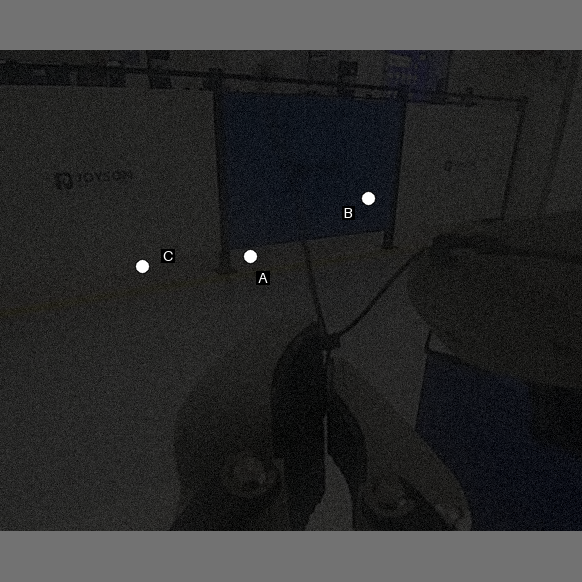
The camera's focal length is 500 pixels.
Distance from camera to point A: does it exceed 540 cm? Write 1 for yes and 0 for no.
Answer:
0
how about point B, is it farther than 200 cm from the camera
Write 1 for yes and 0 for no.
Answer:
1
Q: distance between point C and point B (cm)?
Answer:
168
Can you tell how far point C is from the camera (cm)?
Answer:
329
